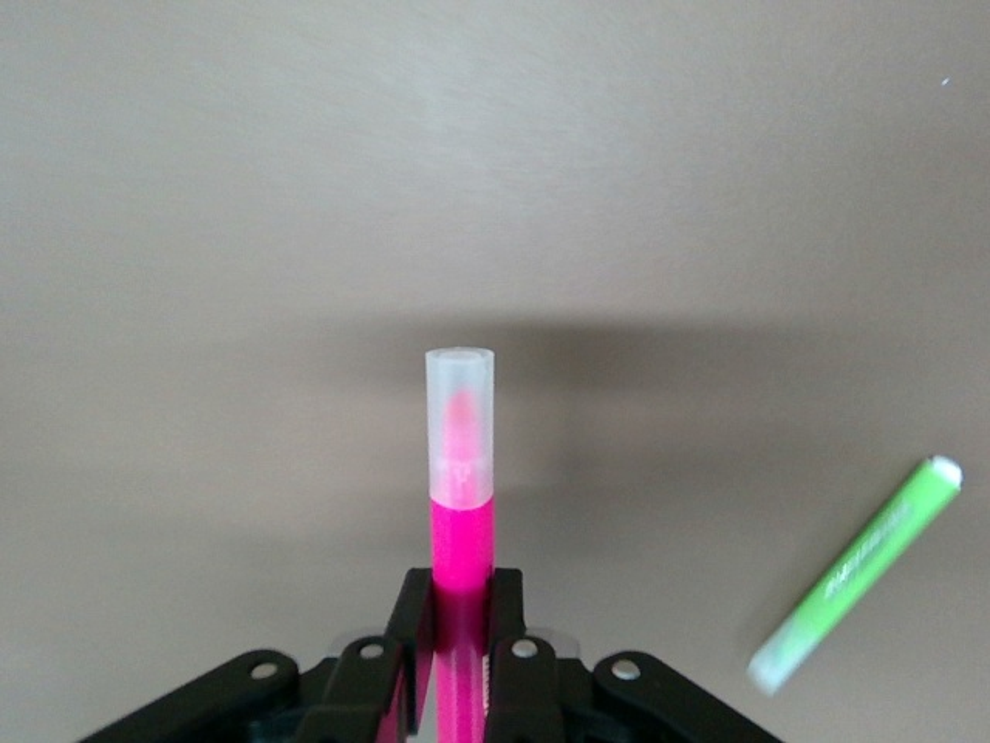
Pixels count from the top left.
longest extent of the green pen at (933, 483) (millimetres)	138
the pink marker at (458, 372) depth from viewpoint (millimetres)	139
straight-line distance the pink marker at (458, 372) to the green pen at (933, 483) (millimetres)	233
